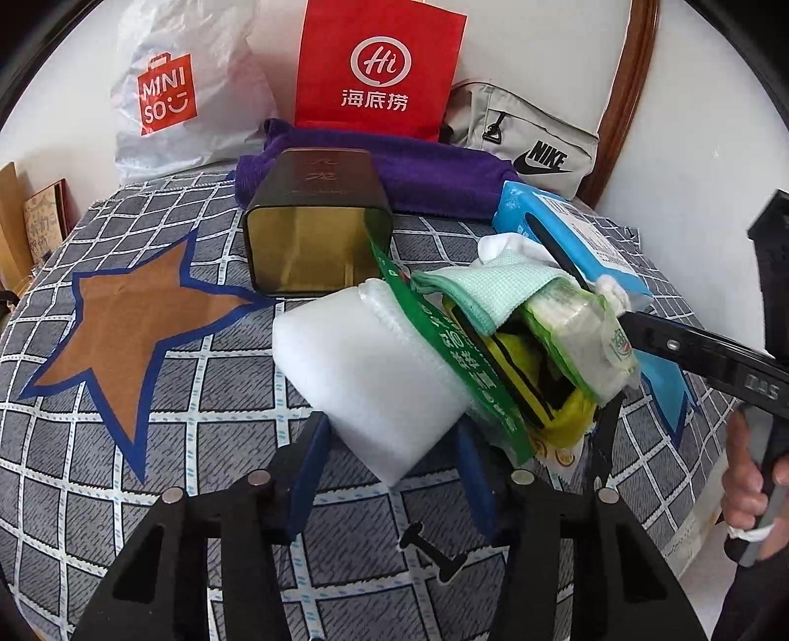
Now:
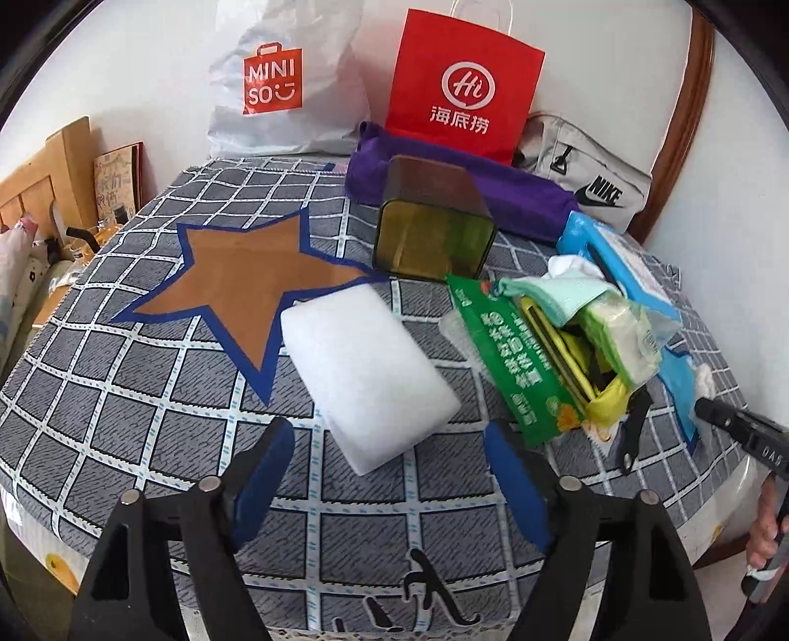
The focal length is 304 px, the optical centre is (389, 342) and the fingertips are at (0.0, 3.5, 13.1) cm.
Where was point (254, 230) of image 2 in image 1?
[138, 267]
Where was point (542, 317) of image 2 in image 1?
[467, 321]
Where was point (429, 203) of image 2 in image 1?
[298, 204]
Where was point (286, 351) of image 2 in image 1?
[155, 417]
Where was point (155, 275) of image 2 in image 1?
[51, 339]
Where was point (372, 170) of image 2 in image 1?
[257, 173]
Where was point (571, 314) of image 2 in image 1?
[503, 316]
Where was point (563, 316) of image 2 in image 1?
[491, 322]
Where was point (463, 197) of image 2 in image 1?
[353, 187]
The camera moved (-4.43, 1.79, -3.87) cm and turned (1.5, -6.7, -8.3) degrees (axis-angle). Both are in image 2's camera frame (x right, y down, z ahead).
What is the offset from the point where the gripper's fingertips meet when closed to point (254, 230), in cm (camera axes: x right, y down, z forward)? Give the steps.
Same point in image 1: (138, 267)
Lens distortion: too large to triangulate
Estimated depth ≈ 22.9 cm
Right of the camera ≈ -11.6 cm
Down from the camera ≈ -9.7 cm
From the fingertips = (right, down, depth) - fingertips = (-11.6, -9.7, 22.9) - (0.0, 3.5, 13.1) = (-11.6, -13.2, 9.8) cm
Between the fingers? no
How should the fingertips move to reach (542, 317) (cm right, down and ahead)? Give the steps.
Same point in image 1: (467, 321)
Lens distortion: too large to triangulate
Estimated depth ≈ 18.4 cm
Right of the camera ≈ 10.2 cm
Down from the camera ≈ -1.7 cm
From the fingertips = (right, down, depth) - fingertips = (10.2, -1.7, 18.4) - (0.0, 3.5, 13.1) = (10.2, -5.2, 5.3) cm
Between the fingers? no
